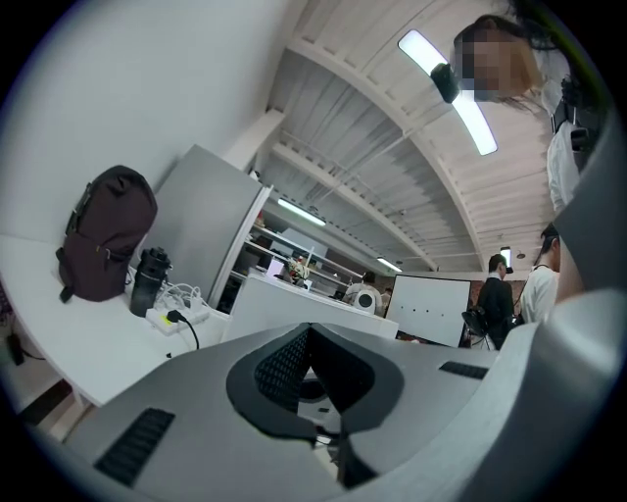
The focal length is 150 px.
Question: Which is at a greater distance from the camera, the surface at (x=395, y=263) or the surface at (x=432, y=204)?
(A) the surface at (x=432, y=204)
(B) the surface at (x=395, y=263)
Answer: B

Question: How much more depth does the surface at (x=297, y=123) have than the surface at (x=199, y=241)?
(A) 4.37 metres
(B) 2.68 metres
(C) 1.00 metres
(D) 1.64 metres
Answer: C

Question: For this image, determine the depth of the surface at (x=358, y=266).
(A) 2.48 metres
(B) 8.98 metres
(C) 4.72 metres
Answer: C

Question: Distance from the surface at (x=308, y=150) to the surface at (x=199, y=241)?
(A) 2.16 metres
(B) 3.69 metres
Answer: A

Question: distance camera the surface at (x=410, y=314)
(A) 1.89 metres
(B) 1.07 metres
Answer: A

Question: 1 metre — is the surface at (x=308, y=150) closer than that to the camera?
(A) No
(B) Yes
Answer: A

